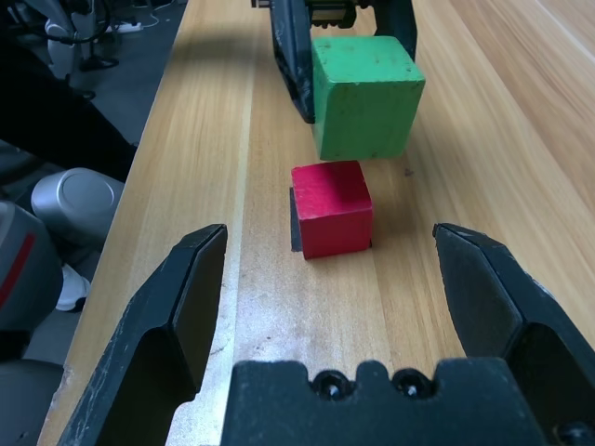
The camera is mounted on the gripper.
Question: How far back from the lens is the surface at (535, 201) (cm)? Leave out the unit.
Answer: 23.4

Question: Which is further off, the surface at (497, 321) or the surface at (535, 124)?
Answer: surface at (535, 124)

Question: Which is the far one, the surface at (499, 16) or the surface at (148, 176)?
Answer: surface at (499, 16)

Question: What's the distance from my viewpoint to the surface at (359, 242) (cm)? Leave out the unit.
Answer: 21.3

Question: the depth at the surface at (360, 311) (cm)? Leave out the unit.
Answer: 19.7

